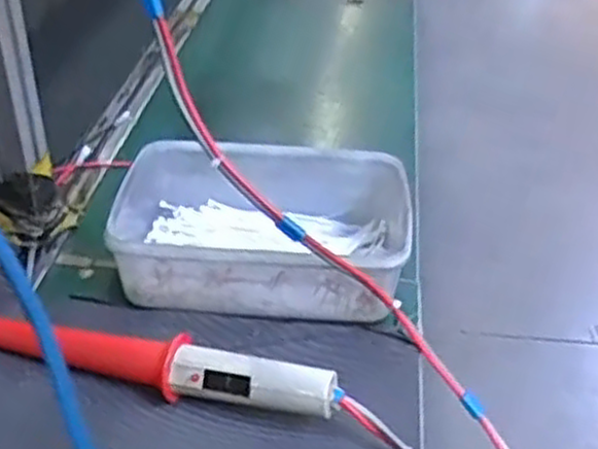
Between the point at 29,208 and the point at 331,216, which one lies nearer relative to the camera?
the point at 29,208

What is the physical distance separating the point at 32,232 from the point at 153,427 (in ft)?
0.696

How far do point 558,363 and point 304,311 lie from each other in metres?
1.156

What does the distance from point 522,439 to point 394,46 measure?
0.721m

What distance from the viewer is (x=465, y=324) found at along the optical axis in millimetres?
1664

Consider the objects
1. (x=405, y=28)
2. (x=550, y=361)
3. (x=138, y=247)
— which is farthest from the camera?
(x=550, y=361)

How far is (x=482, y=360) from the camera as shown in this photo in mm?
1590

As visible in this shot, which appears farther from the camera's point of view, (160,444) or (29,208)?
(29,208)

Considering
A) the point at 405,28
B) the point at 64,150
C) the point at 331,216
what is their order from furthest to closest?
1. the point at 405,28
2. the point at 64,150
3. the point at 331,216

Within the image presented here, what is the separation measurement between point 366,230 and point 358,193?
3.3 cm

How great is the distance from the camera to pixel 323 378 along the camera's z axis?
19.56 inches

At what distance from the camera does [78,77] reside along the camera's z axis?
1.053 metres

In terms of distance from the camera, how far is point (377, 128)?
136.7 centimetres

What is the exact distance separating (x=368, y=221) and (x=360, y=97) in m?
0.673

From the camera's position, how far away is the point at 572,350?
5.336 ft

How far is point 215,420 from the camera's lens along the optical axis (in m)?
0.513

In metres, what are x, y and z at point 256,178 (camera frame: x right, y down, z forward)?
(-0.037, -0.040, 0.694)

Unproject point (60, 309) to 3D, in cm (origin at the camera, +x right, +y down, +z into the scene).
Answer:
(-18.2, 6.5, 60.5)

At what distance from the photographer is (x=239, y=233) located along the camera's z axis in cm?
67.3

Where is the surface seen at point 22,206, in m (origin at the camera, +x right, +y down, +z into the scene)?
(-0.216, -0.014, 0.617)

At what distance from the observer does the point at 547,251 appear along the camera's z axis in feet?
6.287

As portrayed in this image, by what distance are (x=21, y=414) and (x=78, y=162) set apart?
1.084ft

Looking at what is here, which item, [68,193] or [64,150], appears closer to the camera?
[68,193]
